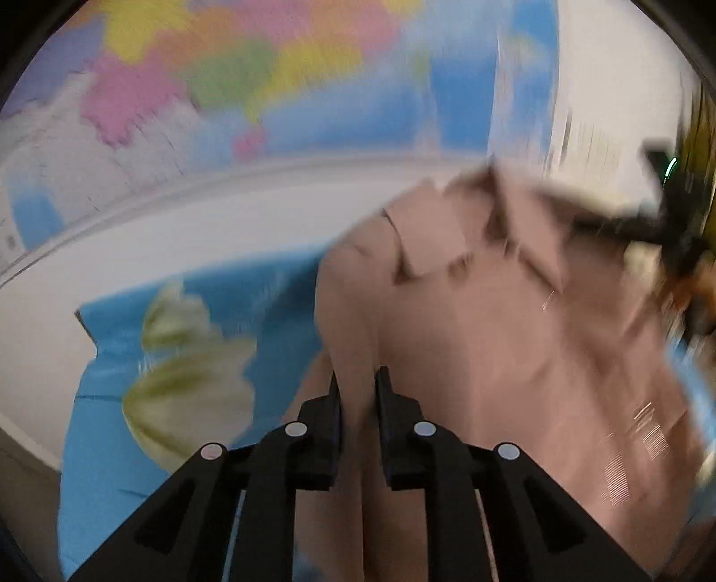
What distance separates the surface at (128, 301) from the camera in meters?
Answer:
Roughly 0.248 metres from the viewpoint.
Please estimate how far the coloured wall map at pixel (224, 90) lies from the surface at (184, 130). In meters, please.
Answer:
Around 0.051 metres.
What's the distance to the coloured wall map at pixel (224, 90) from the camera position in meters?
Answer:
About 0.163 metres from the camera.
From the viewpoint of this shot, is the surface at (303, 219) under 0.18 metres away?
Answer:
nope
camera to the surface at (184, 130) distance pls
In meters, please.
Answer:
Roughly 0.173 metres.
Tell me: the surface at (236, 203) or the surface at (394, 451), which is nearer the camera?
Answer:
The surface at (394, 451) sits closer.
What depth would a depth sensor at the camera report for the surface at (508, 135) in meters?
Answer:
It's 0.261 metres away.
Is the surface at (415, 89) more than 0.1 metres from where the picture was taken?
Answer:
yep
